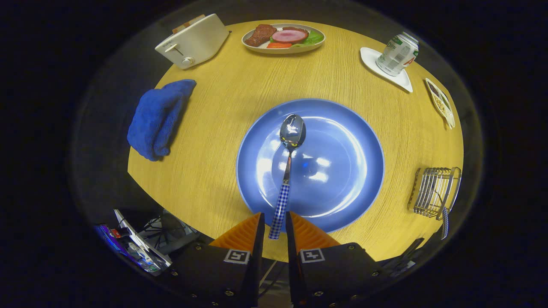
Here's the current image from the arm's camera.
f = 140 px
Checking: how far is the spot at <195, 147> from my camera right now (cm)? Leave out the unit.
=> 23.1
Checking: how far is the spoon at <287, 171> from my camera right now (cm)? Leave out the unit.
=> 18.7
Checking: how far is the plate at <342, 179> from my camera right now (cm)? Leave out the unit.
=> 18.8
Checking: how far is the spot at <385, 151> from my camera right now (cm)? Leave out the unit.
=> 18.7
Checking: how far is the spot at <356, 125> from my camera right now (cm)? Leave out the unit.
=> 17.9
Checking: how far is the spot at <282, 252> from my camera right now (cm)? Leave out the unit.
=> 19.4
